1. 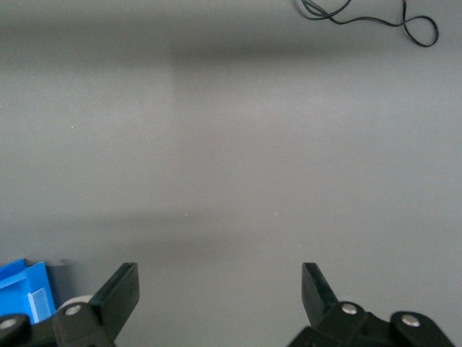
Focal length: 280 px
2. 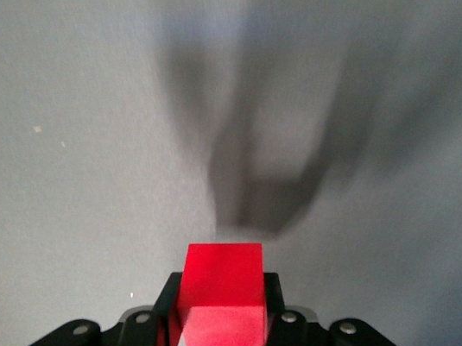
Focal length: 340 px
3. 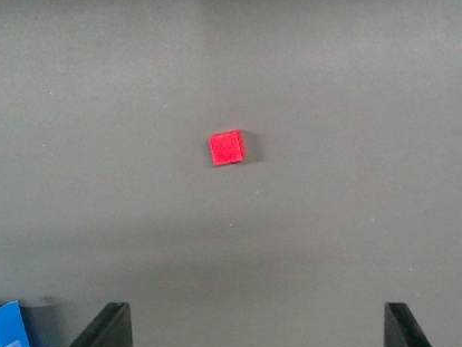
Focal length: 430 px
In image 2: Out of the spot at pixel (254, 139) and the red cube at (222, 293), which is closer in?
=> red cube at (222, 293)
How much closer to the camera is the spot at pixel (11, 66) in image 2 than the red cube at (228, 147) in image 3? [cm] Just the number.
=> 42.4
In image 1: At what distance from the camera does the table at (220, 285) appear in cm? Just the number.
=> 61.7
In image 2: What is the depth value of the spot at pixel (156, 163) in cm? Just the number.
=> 16.9
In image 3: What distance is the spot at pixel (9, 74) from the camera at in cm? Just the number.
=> 60.6
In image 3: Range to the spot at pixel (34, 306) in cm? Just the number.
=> 65.6
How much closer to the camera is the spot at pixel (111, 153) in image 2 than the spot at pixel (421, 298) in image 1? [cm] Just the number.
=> 45.3
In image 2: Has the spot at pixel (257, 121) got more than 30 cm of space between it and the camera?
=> no
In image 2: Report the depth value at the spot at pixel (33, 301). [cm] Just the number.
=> 24.3
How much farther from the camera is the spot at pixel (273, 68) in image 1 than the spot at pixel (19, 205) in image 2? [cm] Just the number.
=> 36.7
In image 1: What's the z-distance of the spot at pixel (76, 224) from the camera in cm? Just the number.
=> 60.0
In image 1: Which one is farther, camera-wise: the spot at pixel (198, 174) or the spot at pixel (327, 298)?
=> spot at pixel (198, 174)
